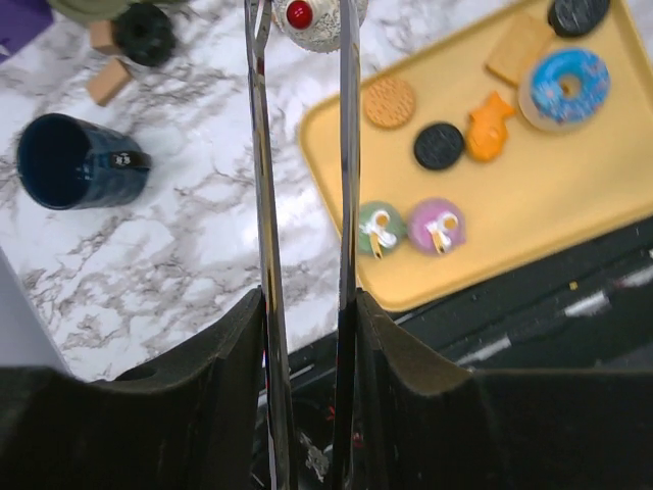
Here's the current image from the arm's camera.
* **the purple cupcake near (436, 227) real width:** 5.1 cm
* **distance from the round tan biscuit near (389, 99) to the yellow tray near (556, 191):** 17.9 cm
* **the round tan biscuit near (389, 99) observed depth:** 37.9 cm
